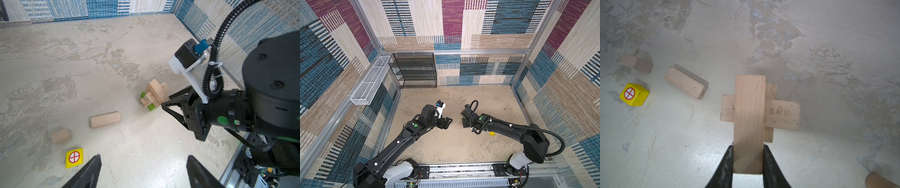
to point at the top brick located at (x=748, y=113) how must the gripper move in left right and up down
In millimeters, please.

1 right, 35 up

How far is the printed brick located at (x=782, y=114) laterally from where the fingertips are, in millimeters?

33 right

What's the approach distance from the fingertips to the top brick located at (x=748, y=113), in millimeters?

7

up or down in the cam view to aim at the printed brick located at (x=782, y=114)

up

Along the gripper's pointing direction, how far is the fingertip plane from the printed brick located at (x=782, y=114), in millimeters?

18

